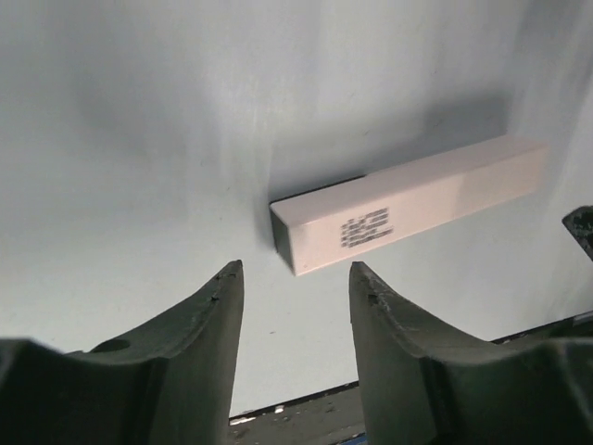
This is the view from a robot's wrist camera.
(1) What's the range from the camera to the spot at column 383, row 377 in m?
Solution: 0.089 m.
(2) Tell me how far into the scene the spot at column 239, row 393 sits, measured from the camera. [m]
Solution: 0.230 m.
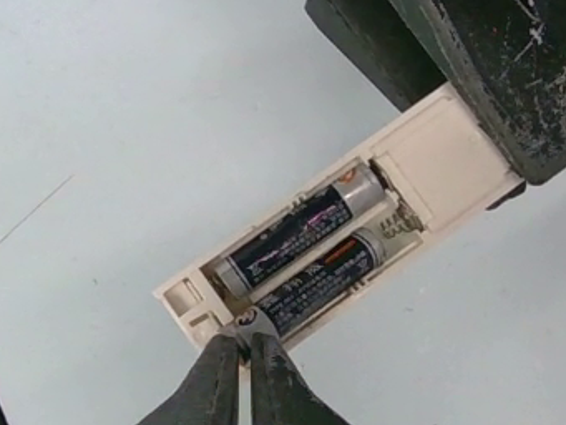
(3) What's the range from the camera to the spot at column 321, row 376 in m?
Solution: 0.309 m.
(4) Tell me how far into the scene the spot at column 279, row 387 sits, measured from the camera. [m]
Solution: 0.108 m.
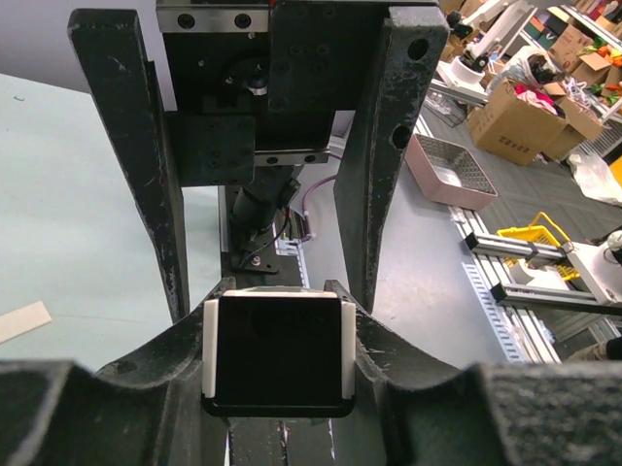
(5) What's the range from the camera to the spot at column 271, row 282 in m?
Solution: 0.589 m.
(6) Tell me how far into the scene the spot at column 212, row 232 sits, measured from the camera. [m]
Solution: 0.610 m.
